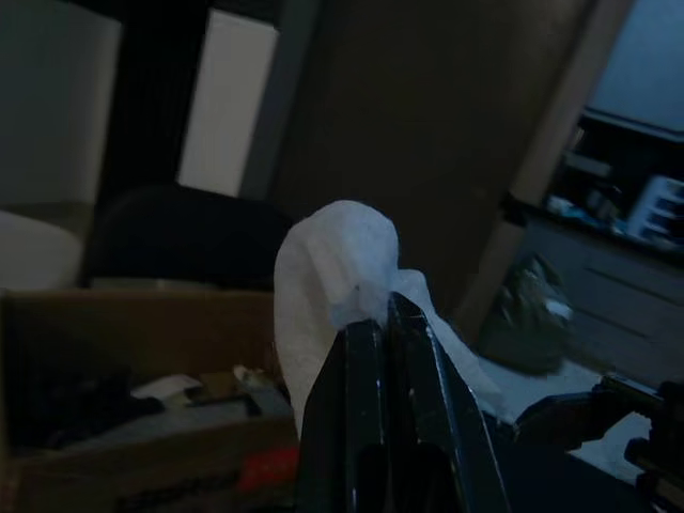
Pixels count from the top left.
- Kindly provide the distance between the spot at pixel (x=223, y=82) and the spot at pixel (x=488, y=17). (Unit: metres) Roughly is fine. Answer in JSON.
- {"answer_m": 0.53}
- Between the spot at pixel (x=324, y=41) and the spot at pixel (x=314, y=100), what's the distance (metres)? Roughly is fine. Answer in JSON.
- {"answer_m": 0.12}
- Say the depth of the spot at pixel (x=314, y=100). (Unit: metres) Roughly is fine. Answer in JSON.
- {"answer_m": 0.92}
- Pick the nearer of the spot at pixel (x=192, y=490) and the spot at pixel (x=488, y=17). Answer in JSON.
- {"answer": "spot at pixel (x=192, y=490)"}
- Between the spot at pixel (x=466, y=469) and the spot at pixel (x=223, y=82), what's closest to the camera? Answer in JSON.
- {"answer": "spot at pixel (x=466, y=469)"}
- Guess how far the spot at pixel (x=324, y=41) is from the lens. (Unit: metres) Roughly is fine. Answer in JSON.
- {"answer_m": 0.90}
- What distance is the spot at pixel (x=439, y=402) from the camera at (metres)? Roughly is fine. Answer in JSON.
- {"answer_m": 0.07}
